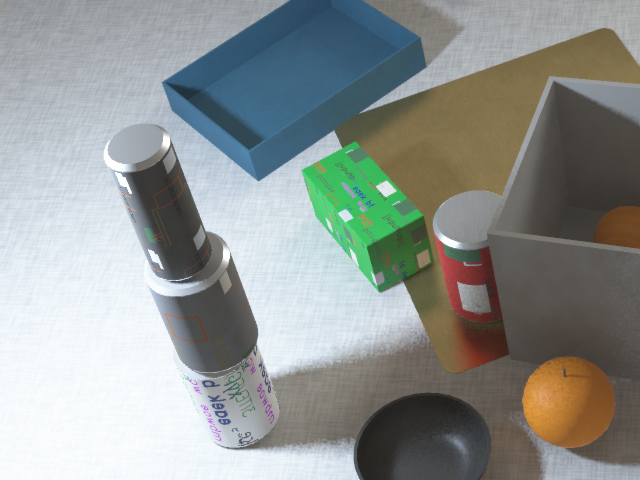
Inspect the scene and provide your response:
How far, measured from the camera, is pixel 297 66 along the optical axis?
1755mm

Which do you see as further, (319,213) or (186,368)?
(319,213)

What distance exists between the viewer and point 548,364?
1308 mm

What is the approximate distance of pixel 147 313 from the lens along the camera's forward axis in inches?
60.67

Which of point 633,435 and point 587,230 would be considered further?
point 587,230

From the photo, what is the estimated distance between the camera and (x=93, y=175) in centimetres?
170.4

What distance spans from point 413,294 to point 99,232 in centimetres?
36.7

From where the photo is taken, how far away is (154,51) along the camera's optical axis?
1836 millimetres

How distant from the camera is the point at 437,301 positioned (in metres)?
1.471

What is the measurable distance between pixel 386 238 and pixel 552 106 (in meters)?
0.199

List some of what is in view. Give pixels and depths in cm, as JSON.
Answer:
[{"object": "can", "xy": [207, 313], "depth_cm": 126.4}]

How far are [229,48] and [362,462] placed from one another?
0.609 m

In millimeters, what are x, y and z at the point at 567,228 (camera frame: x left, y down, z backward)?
(-242, -11, -1496)

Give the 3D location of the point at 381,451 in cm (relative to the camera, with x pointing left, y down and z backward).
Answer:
(-5.4, 18.7, -135.0)

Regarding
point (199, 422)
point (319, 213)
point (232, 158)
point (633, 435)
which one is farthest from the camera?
point (232, 158)

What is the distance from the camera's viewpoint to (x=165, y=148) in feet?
3.823

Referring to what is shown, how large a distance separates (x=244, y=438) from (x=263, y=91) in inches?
19.46

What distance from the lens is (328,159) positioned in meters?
1.539
